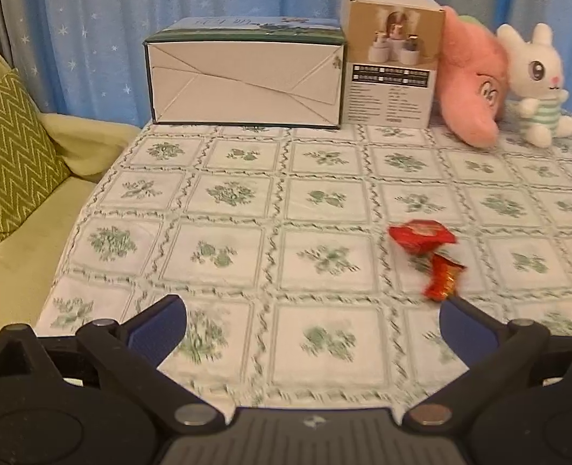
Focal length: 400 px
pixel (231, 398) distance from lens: 26 centimeters
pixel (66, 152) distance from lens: 105 centimeters
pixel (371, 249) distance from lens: 37 centimeters
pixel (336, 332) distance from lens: 30 centimeters
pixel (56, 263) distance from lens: 81 centimeters
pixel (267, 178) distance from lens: 45 centimeters
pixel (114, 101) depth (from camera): 107 centimeters
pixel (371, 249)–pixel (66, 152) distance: 102 centimeters
